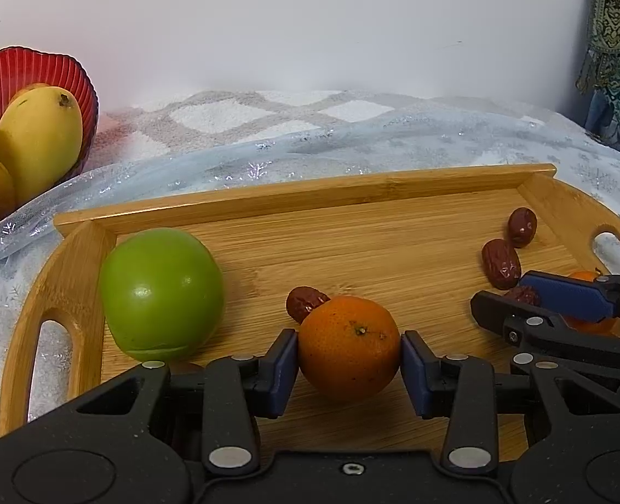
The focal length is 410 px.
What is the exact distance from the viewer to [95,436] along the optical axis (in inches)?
2.48

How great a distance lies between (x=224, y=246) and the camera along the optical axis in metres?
0.240

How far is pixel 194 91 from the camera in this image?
493 mm

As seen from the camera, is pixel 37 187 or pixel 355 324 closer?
pixel 355 324

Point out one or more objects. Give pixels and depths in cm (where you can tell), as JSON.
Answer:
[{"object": "wooden tray", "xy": [300, 202], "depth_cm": 26.4}, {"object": "red date", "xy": [306, 303]}, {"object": "small orange", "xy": [349, 347], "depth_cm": 13.7}, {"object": "mango", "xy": [39, 144], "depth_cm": 24.1}, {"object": "green apple", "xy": [161, 298], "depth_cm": 15.4}]

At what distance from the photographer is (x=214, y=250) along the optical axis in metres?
0.238

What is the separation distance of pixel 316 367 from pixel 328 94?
44.2 cm

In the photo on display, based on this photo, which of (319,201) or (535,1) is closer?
(319,201)

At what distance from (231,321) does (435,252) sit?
128mm

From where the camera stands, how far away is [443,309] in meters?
0.211

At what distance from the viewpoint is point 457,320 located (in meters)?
0.206

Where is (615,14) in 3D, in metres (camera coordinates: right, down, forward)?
(0.472, -0.378, 0.427)

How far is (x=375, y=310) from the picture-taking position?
14.9 centimetres

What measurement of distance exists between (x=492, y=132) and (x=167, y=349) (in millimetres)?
392

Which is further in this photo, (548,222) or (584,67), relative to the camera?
(584,67)

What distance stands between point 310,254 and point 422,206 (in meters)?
0.091

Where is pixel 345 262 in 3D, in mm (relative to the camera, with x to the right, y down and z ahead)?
(20, 6, 235)

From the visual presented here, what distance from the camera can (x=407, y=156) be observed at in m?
0.351
